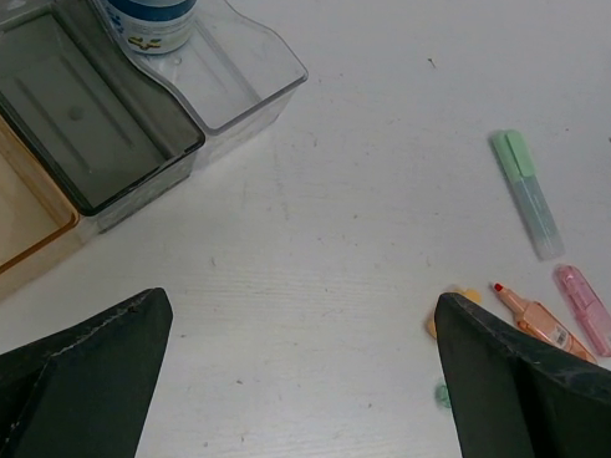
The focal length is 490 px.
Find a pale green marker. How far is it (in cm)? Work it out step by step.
Position in the image: (510, 148)
Edges: (504, 132), (554, 258)
Apparent span = √((554 - 504)² + (258 - 132)²) = 136 px
Physical span ≈ 11.6 cm
Distance = focal length · physical span / apparent span = 490 · 11.6 / 136 = 41.8 cm
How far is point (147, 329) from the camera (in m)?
0.133
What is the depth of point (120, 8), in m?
0.297
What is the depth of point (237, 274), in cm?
33.6
